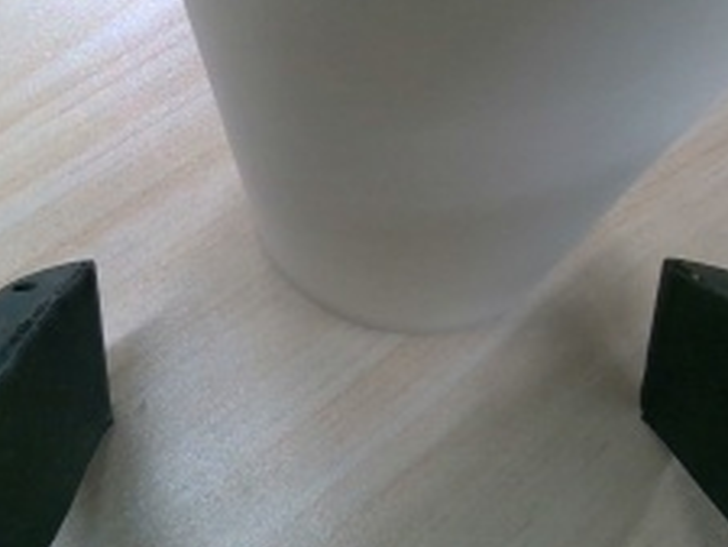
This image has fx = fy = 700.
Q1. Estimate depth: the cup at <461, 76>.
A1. 56mm.

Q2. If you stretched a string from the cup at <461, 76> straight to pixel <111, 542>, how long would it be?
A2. 79mm.

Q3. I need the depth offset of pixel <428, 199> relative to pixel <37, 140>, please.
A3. -51mm.

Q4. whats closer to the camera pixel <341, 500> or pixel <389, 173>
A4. Pixel <389, 173>.

